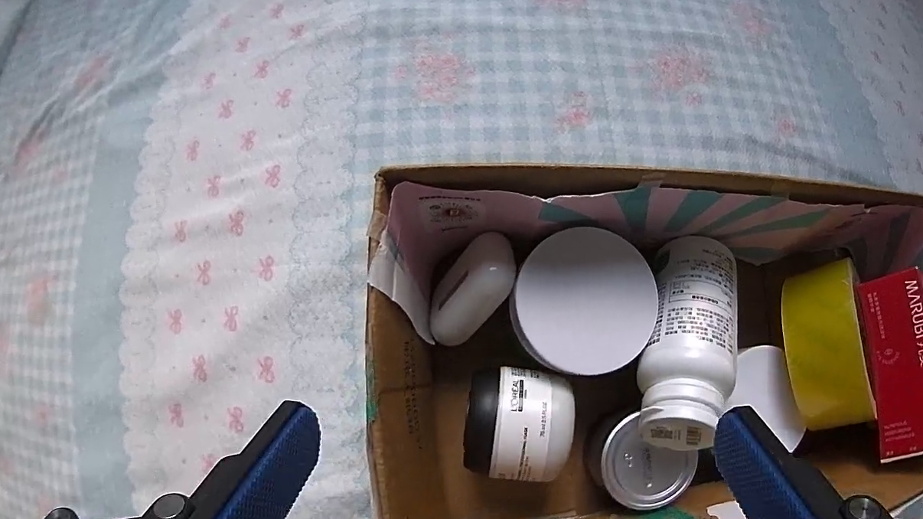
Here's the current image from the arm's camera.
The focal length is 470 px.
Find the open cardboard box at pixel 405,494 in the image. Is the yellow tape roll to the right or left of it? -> Right.
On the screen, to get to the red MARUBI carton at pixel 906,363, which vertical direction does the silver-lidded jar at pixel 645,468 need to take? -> Up.
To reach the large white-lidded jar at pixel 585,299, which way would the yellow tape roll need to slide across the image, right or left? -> Left.
